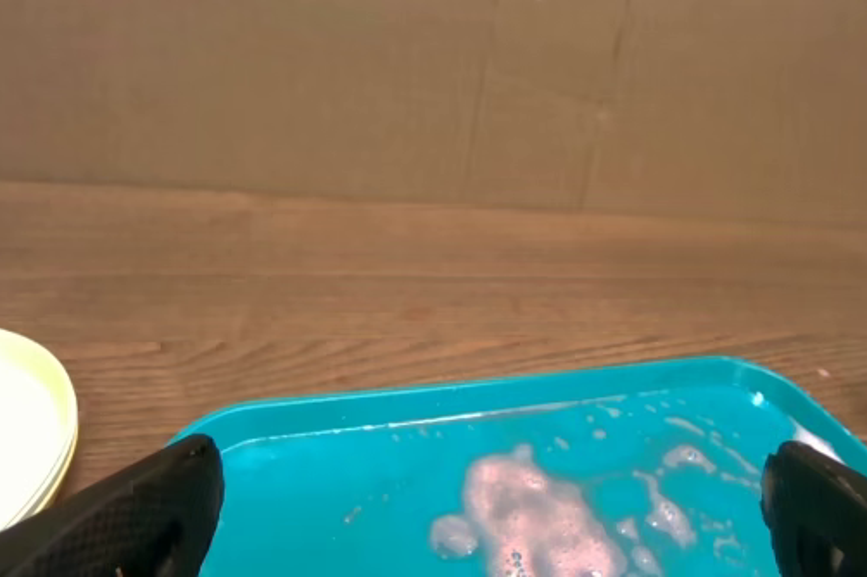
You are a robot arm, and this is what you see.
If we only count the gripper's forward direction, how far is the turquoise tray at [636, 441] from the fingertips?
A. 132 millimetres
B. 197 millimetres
B. 197 millimetres
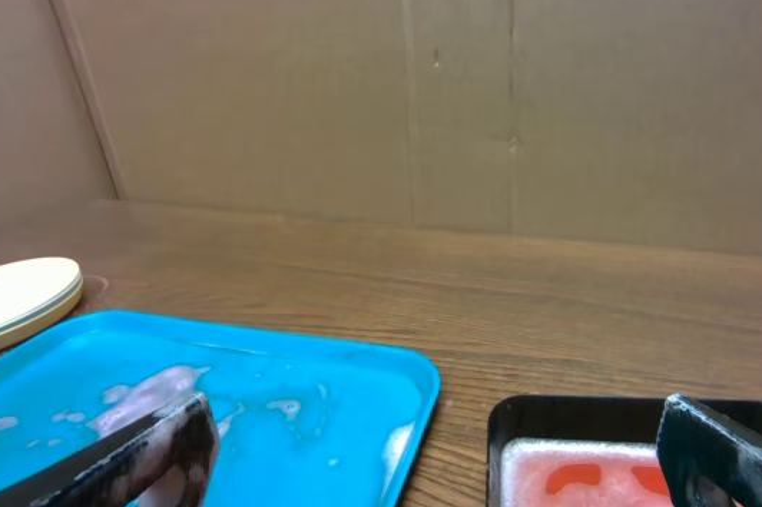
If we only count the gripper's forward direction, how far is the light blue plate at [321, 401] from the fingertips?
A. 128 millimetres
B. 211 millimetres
B. 211 millimetres
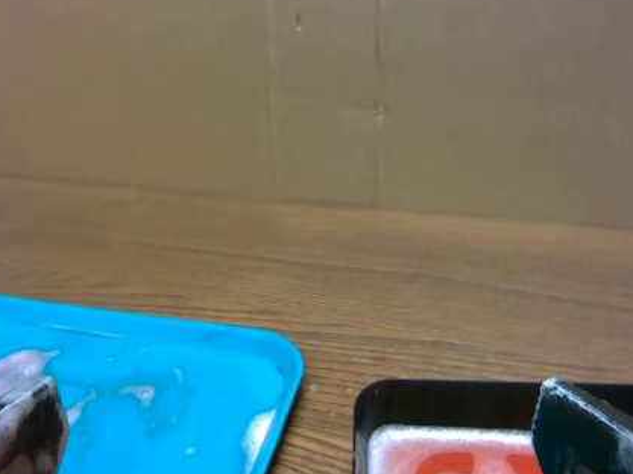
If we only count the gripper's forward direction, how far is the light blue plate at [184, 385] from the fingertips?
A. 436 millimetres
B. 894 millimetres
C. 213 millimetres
C. 213 millimetres
